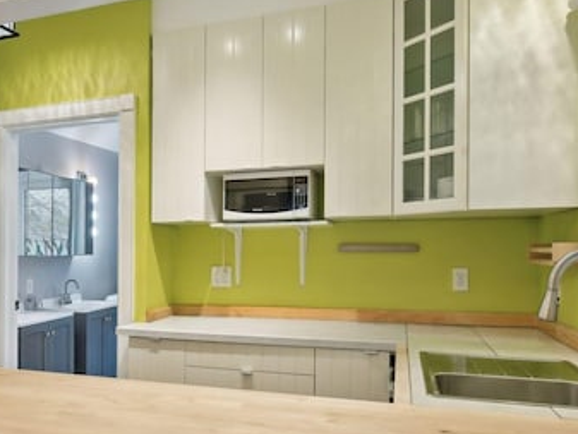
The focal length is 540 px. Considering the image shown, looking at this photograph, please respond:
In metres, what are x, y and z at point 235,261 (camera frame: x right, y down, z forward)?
(-0.33, 0.27, 3.23)

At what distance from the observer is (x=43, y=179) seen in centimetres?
440

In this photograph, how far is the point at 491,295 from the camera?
2.98 m

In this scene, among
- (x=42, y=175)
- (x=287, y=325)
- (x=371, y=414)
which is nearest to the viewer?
(x=371, y=414)

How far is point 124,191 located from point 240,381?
4.17ft

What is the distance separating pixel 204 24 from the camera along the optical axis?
9.94ft

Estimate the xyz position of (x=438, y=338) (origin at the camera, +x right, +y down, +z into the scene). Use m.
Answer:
(0.66, 0.56, 2.55)

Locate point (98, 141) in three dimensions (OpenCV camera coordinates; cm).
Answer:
(-203, -80, 552)

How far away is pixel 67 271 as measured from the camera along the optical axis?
4.83 metres

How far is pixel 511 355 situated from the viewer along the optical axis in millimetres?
2178

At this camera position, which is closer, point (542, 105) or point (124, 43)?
point (542, 105)

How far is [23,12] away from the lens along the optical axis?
1445mm

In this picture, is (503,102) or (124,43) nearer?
(503,102)

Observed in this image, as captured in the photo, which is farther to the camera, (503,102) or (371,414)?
(503,102)

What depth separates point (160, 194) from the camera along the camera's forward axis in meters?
2.97

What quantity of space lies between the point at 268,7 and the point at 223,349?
76.4 inches

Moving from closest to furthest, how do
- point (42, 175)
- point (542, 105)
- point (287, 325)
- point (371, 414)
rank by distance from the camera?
point (371, 414)
point (542, 105)
point (287, 325)
point (42, 175)

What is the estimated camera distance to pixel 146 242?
9.76 feet

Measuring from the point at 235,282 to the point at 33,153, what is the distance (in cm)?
234

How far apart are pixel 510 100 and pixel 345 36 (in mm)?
845

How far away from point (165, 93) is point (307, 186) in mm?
968

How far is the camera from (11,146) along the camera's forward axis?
3.20 m

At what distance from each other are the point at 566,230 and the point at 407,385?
4.18 ft
